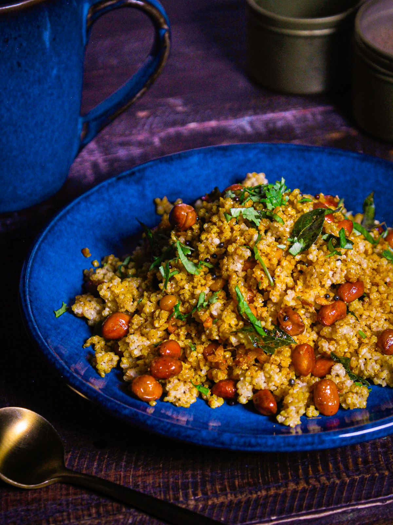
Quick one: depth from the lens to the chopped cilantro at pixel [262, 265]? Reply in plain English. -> 36.9 centimeters, roughly.
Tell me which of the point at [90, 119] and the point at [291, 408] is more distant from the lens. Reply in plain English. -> The point at [90, 119] lies farther out.
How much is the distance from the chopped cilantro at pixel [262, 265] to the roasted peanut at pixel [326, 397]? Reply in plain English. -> Around 5.8 centimeters.
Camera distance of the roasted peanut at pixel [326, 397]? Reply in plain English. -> Roughly 35.0 centimeters.
